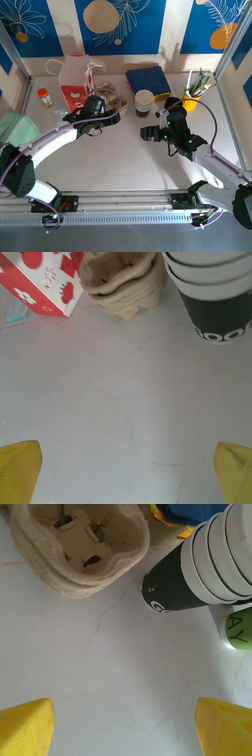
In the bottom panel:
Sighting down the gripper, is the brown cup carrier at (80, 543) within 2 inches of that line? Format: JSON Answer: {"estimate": false}
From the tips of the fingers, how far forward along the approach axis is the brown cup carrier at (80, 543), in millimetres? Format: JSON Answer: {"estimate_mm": 163}
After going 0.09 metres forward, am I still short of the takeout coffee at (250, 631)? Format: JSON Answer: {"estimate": true}
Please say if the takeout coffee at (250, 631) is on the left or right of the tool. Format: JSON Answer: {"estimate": "right"}
